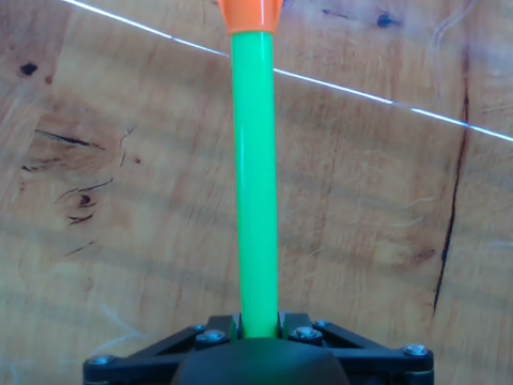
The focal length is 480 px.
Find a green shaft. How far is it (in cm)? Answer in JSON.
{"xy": [250, 49], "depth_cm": 13.9}
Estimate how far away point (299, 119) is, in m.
0.317
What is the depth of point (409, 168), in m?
0.321
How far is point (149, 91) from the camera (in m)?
0.309
